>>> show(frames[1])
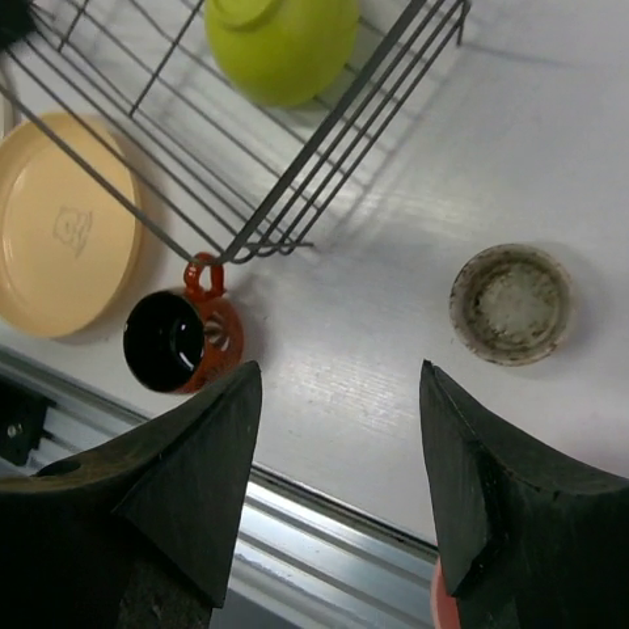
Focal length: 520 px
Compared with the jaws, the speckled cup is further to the right in the image.
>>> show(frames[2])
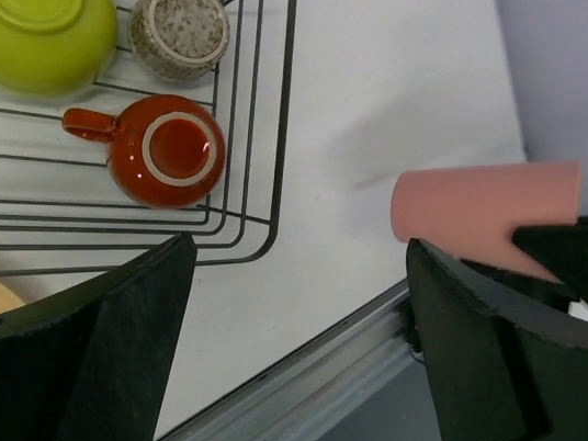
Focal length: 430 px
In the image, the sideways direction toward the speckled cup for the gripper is left.
